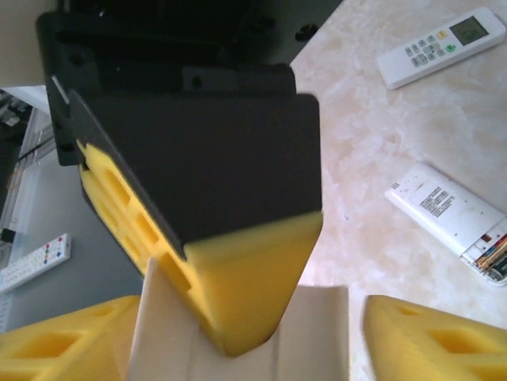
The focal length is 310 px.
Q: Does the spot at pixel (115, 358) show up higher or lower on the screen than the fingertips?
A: lower
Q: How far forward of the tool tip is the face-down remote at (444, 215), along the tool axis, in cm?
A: 18.4 cm
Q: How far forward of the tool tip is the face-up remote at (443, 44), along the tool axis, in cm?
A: 34.2 cm
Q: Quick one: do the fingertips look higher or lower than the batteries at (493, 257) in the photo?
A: lower
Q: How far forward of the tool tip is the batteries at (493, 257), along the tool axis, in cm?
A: 14.5 cm
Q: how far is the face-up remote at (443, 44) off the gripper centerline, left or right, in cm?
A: right 22.9 cm
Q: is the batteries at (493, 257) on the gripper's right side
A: yep
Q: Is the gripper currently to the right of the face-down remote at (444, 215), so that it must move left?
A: nope
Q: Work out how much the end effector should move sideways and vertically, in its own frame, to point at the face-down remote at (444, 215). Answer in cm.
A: right 18.0 cm, down 7.3 cm
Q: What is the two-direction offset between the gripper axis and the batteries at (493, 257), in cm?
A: right 20.5 cm, down 9.2 cm
